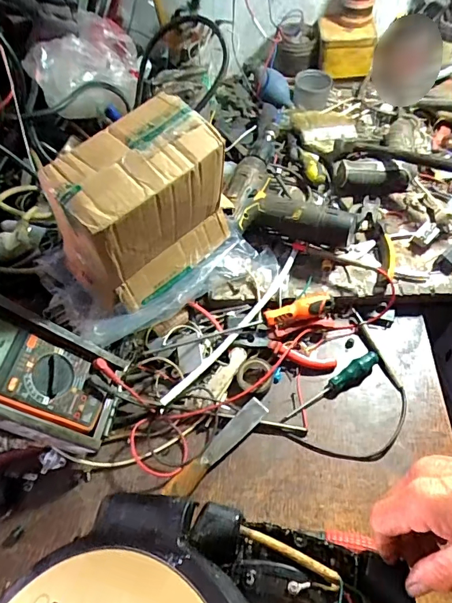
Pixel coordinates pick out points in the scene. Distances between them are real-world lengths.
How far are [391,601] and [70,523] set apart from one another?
32.3 centimetres

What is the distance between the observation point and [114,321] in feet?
1.725

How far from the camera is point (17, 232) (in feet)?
1.866

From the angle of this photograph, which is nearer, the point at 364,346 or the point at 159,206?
the point at 159,206

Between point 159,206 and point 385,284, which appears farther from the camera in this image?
point 385,284

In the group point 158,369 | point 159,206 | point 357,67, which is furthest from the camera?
point 357,67

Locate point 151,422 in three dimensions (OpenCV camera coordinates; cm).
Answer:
(-8.6, 14.1, 50.8)

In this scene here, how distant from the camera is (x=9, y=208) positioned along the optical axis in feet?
2.059

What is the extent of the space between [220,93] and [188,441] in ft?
2.451

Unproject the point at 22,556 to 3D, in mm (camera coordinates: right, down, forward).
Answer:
(-211, 264, 451)

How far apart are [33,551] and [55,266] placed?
1.057ft

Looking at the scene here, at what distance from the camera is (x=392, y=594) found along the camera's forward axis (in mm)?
337

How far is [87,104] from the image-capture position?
64.0 centimetres

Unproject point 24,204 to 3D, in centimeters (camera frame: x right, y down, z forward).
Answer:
(-29.7, -14.3, 64.3)

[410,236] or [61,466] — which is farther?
[410,236]

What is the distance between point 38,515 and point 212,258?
359mm

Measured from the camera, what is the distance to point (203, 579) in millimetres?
323

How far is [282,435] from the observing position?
0.503 meters

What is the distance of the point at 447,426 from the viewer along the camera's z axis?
1.666 ft

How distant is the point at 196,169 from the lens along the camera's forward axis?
1.442ft

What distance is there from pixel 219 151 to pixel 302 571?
0.397 metres

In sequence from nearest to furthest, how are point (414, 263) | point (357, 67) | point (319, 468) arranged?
point (319, 468) < point (414, 263) < point (357, 67)

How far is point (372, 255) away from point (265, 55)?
1.954 feet
